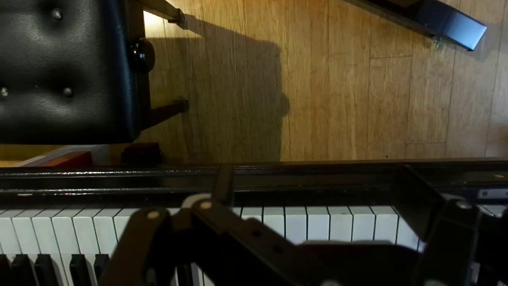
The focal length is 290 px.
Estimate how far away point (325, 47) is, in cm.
97.4
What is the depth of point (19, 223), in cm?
32.8
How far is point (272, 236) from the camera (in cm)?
8.9
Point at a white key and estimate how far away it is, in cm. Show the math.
Location: (341, 217)
Edge pixels: (330, 224), (352, 224)
Size in the image = 352 - 330 = 22 px
Actual size: about 2.3 cm
Depth = focal length * actual size / size in the image = 290 * 2.3 / 22 = 30.3 cm
